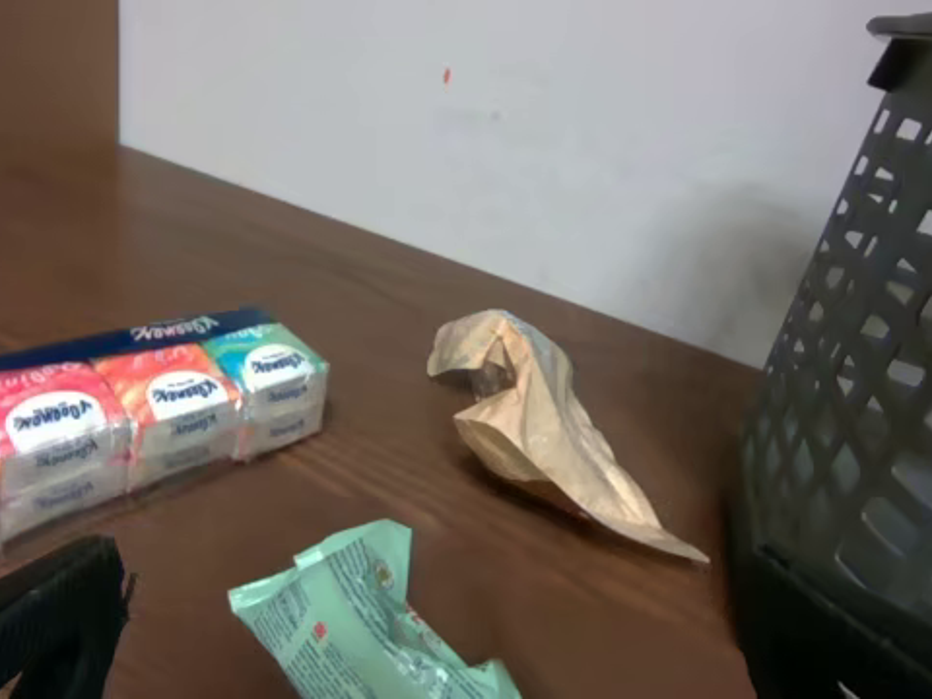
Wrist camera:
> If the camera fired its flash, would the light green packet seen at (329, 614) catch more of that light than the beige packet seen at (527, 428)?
Yes
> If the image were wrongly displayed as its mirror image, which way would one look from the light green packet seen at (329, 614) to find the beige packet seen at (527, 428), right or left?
Left
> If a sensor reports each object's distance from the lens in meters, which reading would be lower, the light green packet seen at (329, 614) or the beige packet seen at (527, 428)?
The light green packet
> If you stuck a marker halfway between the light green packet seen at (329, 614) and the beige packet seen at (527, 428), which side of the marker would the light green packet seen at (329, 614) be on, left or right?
Left
